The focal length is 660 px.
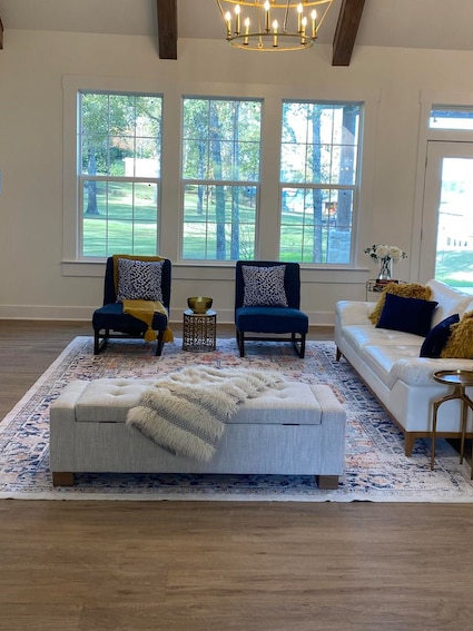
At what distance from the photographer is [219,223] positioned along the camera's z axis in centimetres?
722

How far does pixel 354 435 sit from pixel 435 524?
1054 mm

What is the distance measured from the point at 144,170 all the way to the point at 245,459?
4.45 meters

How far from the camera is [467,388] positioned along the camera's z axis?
3817mm

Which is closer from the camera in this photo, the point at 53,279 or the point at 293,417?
the point at 293,417

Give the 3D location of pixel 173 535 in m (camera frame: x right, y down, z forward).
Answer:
(-0.28, 0.96, 3.02)

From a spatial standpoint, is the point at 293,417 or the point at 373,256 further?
the point at 373,256

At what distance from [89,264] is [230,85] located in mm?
2439

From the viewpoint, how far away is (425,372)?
149 inches

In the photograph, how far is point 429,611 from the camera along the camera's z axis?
8.36ft

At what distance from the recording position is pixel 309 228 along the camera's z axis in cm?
729

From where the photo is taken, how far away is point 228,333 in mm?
6862

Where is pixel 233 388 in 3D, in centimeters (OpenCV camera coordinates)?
(-2, 37, 349)

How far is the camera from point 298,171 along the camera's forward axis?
282 inches

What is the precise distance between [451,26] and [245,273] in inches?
133

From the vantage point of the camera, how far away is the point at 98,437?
11.0ft

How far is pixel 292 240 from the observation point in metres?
7.30

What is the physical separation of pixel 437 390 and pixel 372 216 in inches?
147

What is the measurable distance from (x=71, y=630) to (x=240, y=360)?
3521 mm

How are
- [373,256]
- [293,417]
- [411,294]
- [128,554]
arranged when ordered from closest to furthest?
[128,554], [293,417], [411,294], [373,256]

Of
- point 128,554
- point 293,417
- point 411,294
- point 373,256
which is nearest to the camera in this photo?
point 128,554

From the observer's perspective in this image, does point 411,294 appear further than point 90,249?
No

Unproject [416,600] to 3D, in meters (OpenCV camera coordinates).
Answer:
(0.68, 1.07, 2.61)
